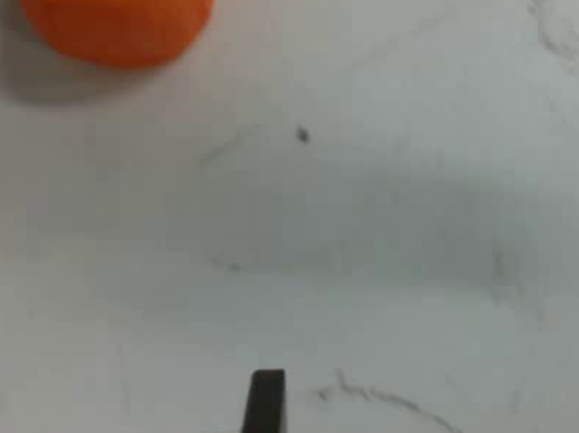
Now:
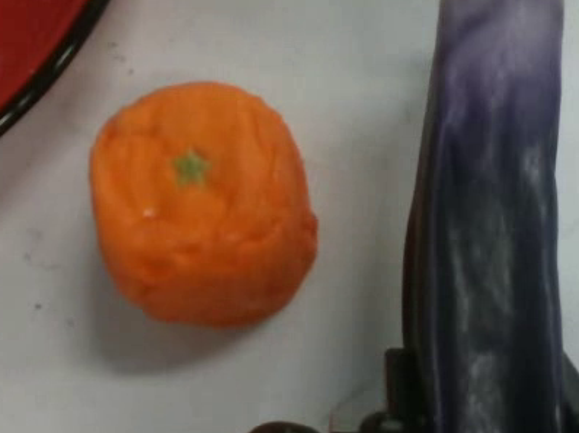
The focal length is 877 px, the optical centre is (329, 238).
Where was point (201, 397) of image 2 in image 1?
[94, 131]
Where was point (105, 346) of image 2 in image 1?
[9, 77]
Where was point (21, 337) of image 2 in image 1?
out of view
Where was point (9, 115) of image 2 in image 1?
out of view
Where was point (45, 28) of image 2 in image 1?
out of view
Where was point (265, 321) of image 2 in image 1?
[159, 72]
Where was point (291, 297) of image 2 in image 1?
[184, 50]
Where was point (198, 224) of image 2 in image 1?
out of view
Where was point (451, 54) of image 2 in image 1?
out of view
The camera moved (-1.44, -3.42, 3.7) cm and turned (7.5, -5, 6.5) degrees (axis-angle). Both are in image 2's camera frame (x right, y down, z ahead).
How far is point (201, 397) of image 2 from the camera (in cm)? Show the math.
In image 1: (94, 131)
Lens distortion: small
Without the rotation = (94, 131) rotated by (-7.5, 5, -6.5) degrees = (171, 269)
Parallax in y = 269 − 397 = -128 px
Pixels from centre = 269 − 238 = 31 px
Depth = (focal length × move down − pixels from centre × move ahead) / parallax = (877 × (-3.42) − 31 × 3.7) / (-128) = (-2999.34 − 114.7) / (-128) = -3114.04 / (-128) = 24.3 cm
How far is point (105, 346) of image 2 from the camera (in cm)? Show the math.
In image 1: (9, 77)
Lens distortion: small
Without the rotation = (9, 77) rotated by (-7.5, 5, -6.5) degrees = (88, 227)
Parallax in y = 227 − 346 = -119 px
Pixels from centre = 227 − 238 = -11 px
Depth = (focal length × move down − pixels from centre × move ahead) / parallax = (877 × (-3.42) − (-11) × 3.7) / (-119) = (-2999.34 − (-40.7)) / (-119) = -2958.64 / (-119) = 24.9 cm
